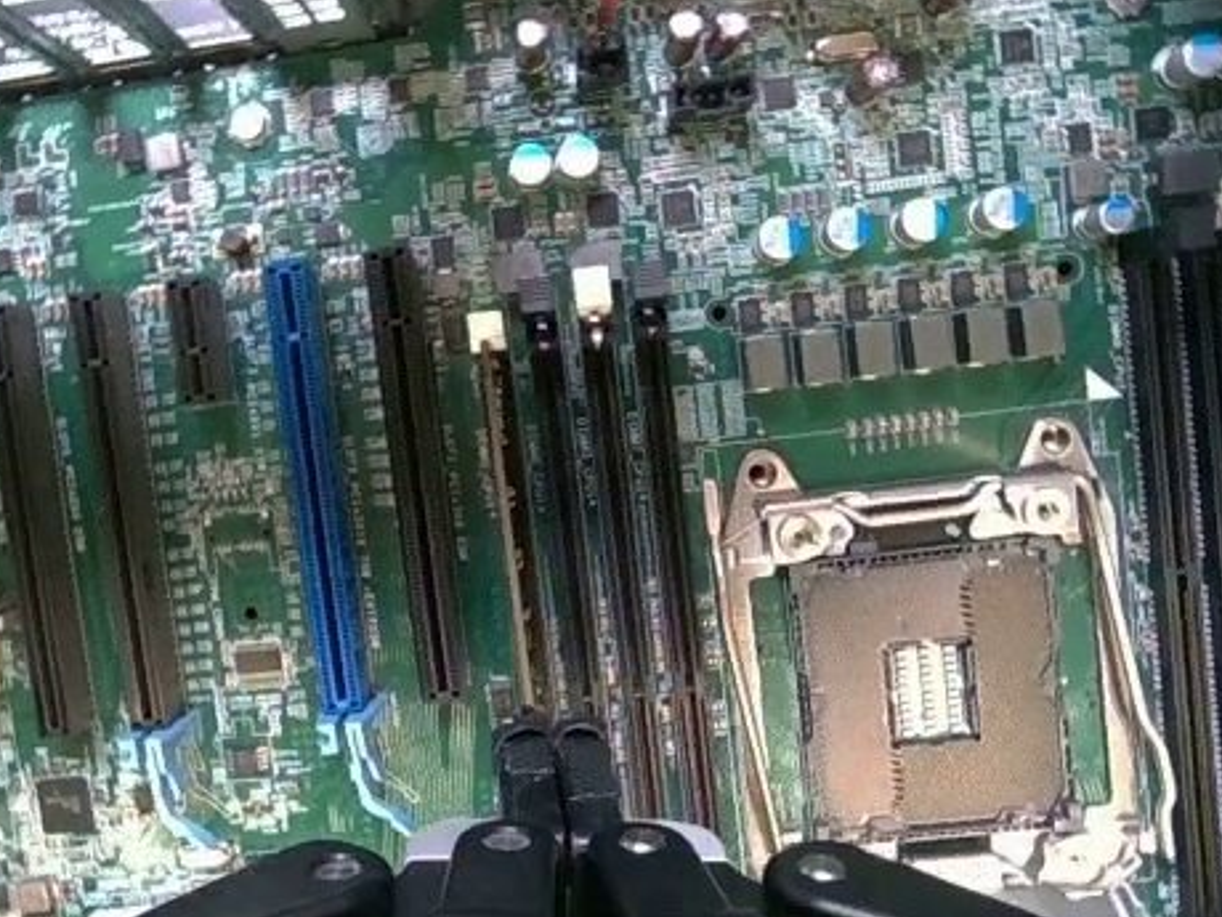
> What's the grasp width for the empty processor socket in m? Number only.
0.047
> what depth is the ram at
Use m. Number only.
0.207
> How far does the empty processor socket seen at x=920, y=663 sit from the ram seen at x=508, y=514 in m? Number only.
0.087
